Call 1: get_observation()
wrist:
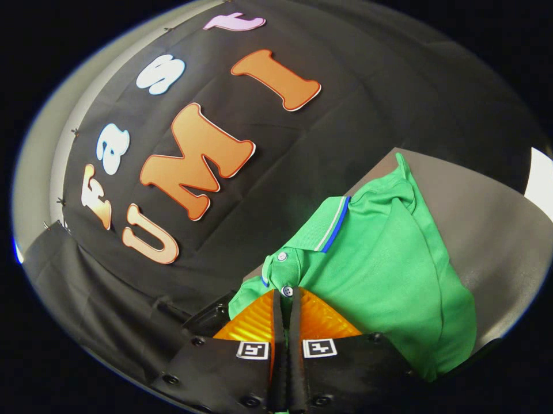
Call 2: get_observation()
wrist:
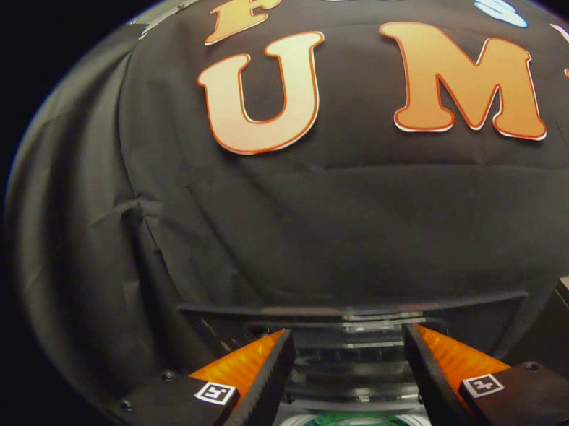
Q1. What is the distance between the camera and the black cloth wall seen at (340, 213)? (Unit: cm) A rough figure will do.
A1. Around 54 centimeters.

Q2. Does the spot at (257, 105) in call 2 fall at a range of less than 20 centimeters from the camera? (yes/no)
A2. No

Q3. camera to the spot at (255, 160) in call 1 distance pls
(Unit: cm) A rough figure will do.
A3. That's 61 centimeters.

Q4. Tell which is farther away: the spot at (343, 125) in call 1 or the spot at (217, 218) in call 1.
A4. The spot at (217, 218) in call 1 lies farther out.

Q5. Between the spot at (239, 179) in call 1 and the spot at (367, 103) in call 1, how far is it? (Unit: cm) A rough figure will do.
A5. 58 centimeters or so.

